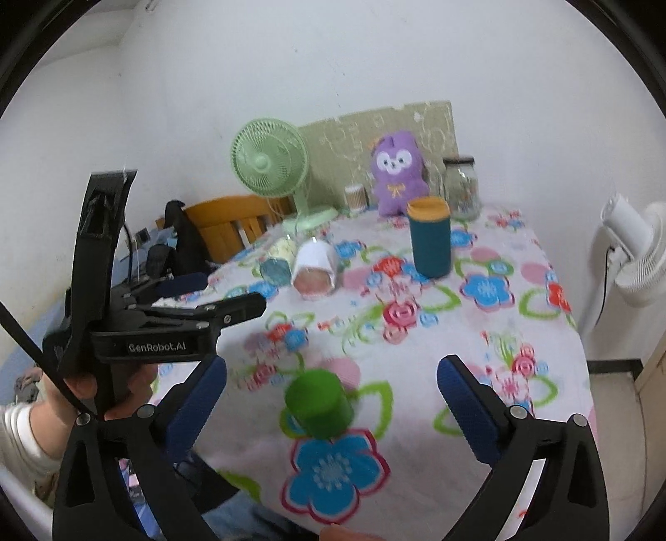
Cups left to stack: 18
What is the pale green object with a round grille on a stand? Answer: A desk fan
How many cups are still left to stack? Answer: There are 18 cups left to stack.
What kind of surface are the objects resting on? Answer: They are on a table covered with a white cloth printed with colourful flowers.
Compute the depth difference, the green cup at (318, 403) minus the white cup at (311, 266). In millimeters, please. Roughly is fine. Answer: About -175 mm.
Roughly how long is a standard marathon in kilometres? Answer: A standard marathon is about 42.2 kilometres long.
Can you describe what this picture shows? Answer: A black gripper reaches over a flower-patterned tablecloth holding several cups, a glass jar, a purple plush toy and a green fan, with white walls behind.
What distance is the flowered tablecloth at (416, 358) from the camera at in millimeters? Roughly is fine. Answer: About 252 mm.
